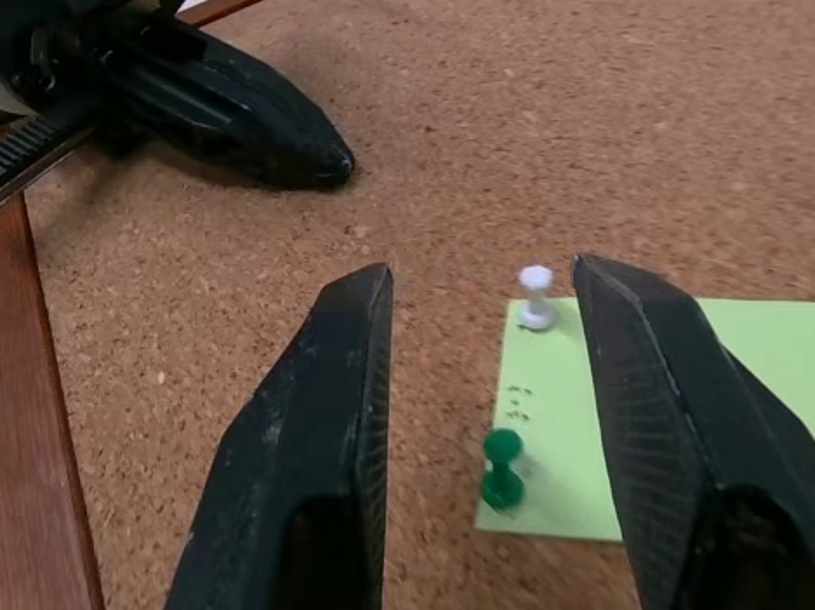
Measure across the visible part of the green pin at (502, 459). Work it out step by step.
Real size ≈ 1.4 cm
Opposite edges: (502, 430), (502, 510)
Size in pixels = 510 - 430 = 80 px
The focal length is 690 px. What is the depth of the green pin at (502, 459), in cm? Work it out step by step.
Distance = focal length * real size / size in pixels = 690 * 1.4 / 80 = 12.1 cm
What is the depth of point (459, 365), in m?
0.140
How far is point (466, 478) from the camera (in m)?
0.123
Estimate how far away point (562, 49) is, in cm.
22.0
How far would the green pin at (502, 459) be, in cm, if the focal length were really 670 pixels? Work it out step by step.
Distance = focal length * real size / size in pixels = 670 * 1.4 / 80 = 11.7 cm
